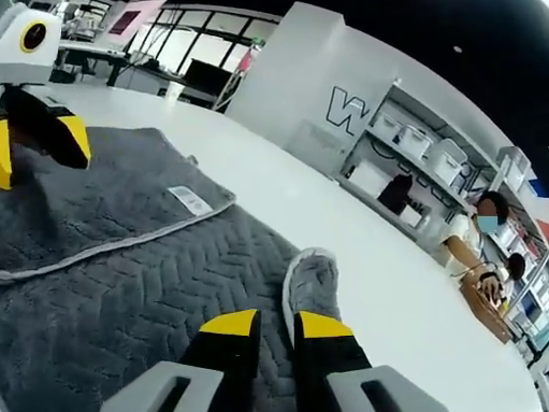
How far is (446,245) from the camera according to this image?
1.058m

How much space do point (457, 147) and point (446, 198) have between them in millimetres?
868

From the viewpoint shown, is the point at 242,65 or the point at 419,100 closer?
the point at 419,100

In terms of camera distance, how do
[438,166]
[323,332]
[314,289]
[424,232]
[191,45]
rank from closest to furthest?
1. [323,332]
2. [314,289]
3. [424,232]
4. [438,166]
5. [191,45]

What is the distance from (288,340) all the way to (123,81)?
309.5 centimetres

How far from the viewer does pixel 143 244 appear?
16.2cm

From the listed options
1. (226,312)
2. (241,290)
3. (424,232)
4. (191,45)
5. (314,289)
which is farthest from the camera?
(191,45)

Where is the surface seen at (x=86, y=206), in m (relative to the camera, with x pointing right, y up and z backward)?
(-0.160, 0.001, -0.144)

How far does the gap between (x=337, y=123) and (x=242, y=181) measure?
251.1cm

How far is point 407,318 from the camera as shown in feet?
0.941

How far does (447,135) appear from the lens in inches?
73.46

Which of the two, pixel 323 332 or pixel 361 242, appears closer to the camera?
pixel 323 332

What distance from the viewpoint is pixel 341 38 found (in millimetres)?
2289

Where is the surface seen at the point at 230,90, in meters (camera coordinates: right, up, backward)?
(-0.574, 1.515, -2.671)

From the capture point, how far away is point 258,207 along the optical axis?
14.14 inches

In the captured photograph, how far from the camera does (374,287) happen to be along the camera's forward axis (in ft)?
1.071

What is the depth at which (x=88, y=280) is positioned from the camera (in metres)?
0.105

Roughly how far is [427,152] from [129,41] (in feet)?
8.265

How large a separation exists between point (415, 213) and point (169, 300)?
2.579 m

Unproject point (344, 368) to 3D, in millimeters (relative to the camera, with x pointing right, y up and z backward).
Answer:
(24, -55, -60)

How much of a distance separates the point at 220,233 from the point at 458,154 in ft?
7.674

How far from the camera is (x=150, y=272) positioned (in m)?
0.145

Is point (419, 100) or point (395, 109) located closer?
point (419, 100)
